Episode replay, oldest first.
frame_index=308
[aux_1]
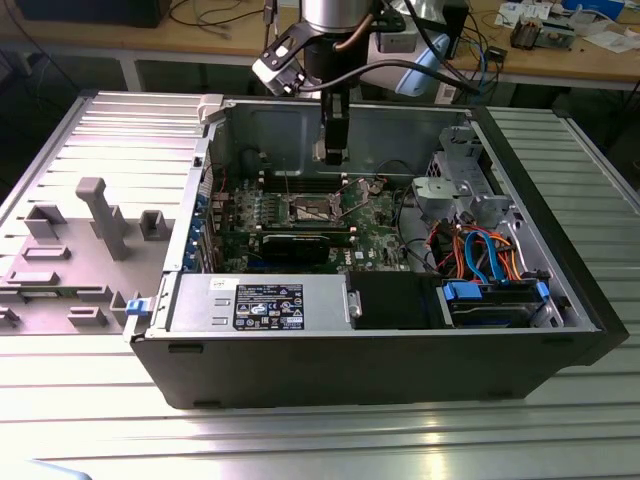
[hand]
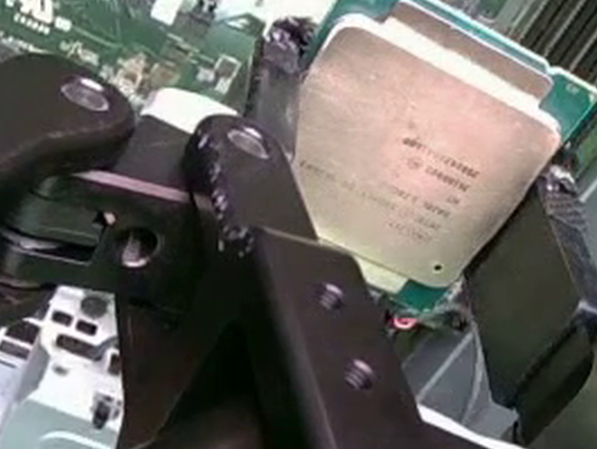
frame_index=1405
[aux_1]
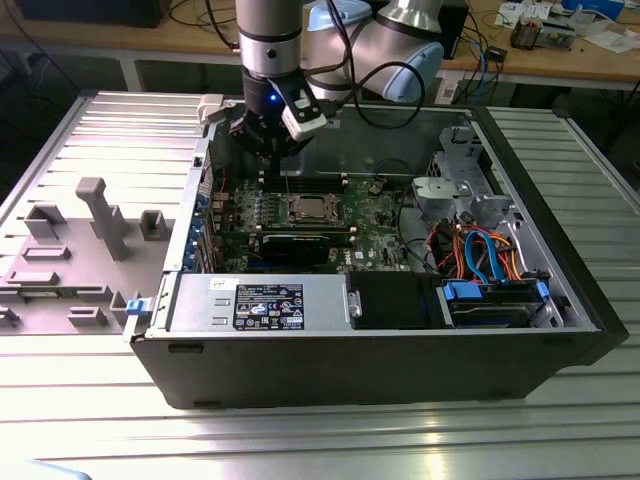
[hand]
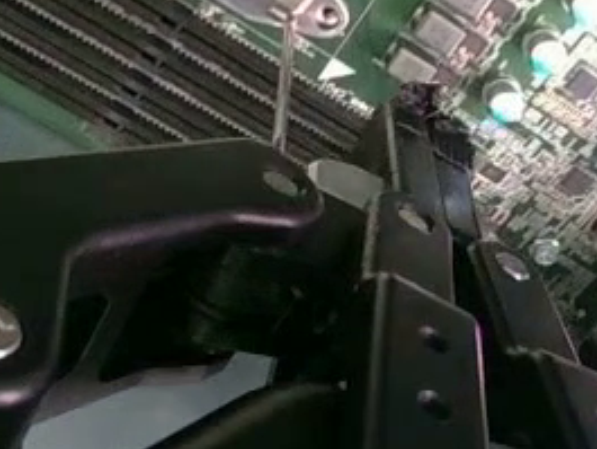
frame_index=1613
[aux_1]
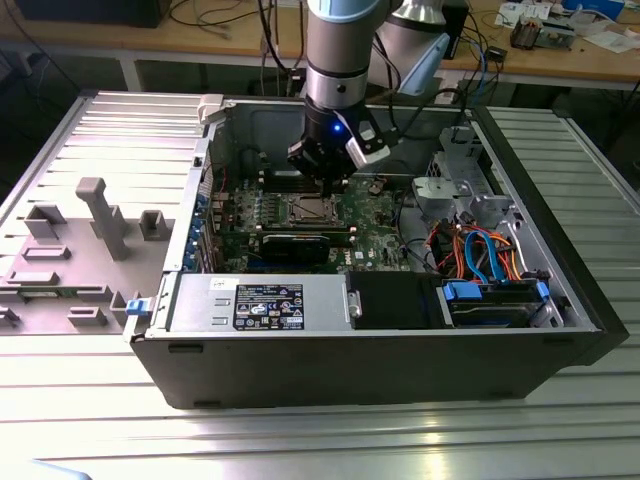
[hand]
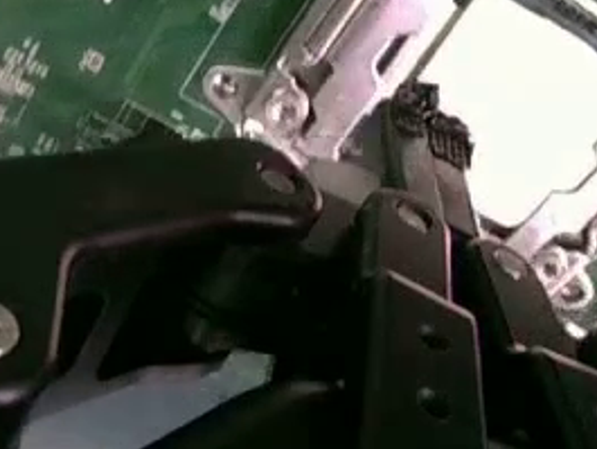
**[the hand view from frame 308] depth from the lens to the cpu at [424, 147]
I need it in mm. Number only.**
144

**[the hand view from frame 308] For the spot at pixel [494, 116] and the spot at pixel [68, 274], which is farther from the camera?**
spot at pixel [494, 116]

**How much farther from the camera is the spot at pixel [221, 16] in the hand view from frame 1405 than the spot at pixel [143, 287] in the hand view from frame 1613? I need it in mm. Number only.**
105

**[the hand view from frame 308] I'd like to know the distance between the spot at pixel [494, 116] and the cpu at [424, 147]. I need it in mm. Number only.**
12

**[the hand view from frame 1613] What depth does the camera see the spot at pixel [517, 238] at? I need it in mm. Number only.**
192

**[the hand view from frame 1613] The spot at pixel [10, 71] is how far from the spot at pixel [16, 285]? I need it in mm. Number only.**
124

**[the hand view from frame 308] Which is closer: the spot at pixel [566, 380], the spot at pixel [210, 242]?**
spot at pixel [210, 242]

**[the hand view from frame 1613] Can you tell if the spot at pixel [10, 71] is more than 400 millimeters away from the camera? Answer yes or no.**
No

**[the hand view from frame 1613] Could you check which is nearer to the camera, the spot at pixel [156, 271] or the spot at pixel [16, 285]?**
spot at pixel [16, 285]

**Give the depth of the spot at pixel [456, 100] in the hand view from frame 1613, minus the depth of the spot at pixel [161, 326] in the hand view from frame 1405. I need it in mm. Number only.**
68

